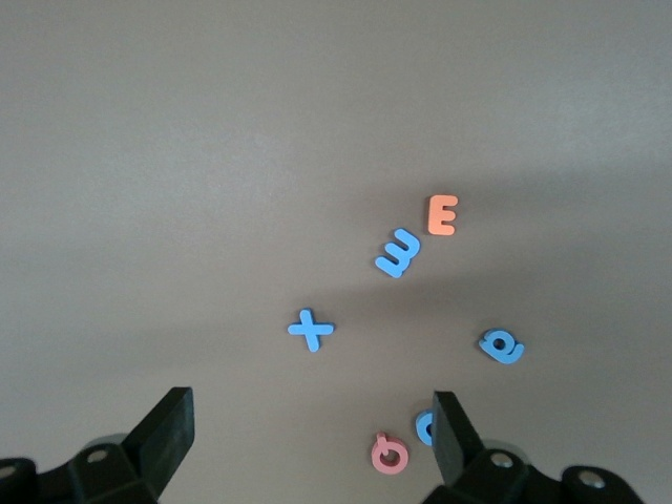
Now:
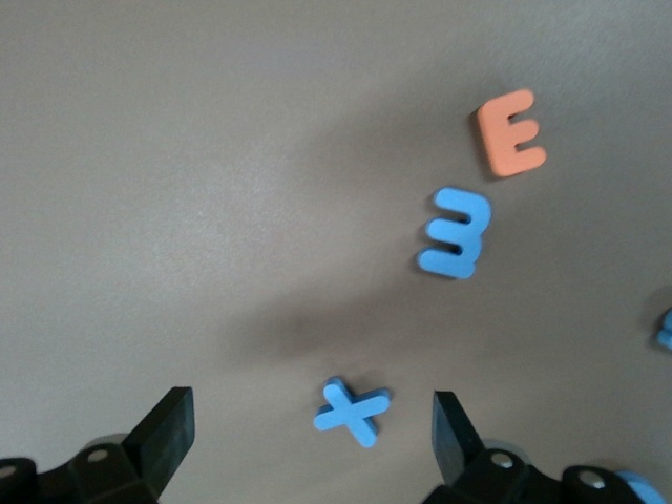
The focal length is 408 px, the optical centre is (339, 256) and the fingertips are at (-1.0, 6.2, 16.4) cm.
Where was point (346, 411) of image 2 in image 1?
[308, 328]
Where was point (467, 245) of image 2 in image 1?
[402, 261]
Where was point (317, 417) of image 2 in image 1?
[291, 326]
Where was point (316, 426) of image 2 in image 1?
[288, 331]
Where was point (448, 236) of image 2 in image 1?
[394, 253]
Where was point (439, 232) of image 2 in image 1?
[390, 250]
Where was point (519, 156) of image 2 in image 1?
[441, 227]
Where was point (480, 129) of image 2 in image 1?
[427, 206]
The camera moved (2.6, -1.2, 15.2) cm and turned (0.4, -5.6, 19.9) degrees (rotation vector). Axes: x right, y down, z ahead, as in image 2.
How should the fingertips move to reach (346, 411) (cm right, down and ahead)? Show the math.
Match in image 1: (308, 328)
Lens distortion: small
With the camera's turn undone = (308, 328) rotated by (-0.4, 5.6, -19.9) degrees = (374, 330)
Disparity in y = 330 - 411 = -81 px
Pixels from centre = 330 - 256 = 74 px
Depth = (focal length × move down - pixels from centre × move ahead) / disparity = (408 × (-1.2) - 74 × 15.2) / (-81) = (-489.6 - 1124.8) / (-81) = -1614.4 / (-81) = 19.9 cm
Right of the camera = (x - centre x) × depth / focal length = (346 - 339) × 19.9 / 408 = 0.3 cm
Down from the camera = (y - centre y) × depth / focal length = (411 - 256) × 19.9 / 408 = 7.6 cm
From the fingertips = (right, down, depth) - fingertips = (0.3, 7.6, 19.9) - (-1.0, 6.2, 16.4) = (1.3, 1.4, 3.5) cm
Between the fingers? no
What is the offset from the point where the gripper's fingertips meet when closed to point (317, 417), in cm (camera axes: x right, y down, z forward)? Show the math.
Match in image 1: (291, 326)
Lens distortion: small
With the camera's turn undone = (291, 326) rotated by (-0.4, 5.6, -19.9) degrees = (357, 334)
Disparity in y = 334 - 417 = -83 px
Pixels from centre = 334 - 256 = 78 px
Depth = (focal length × move down - pixels from centre × move ahead) / disparity = (408 × (-1.2) - 78 × 15.2) / (-83) = (-489.6 - 1185.6) / (-83) = -1675.2 / (-83) = 20.2 cm
Right of the camera = (x - centre x) × depth / focal length = (317 - 339) × 20.2 / 408 = -1.1 cm
Down from the camera = (y - centre y) × depth / focal length = (417 - 256) × 20.2 / 408 = 8.0 cm
From the fingertips = (right, down, depth) - fingertips = (-1.1, 8.0, 20.2) - (-1.0, 6.2, 16.4) = (-0.1, 1.8, 3.8) cm
Between the fingers? no
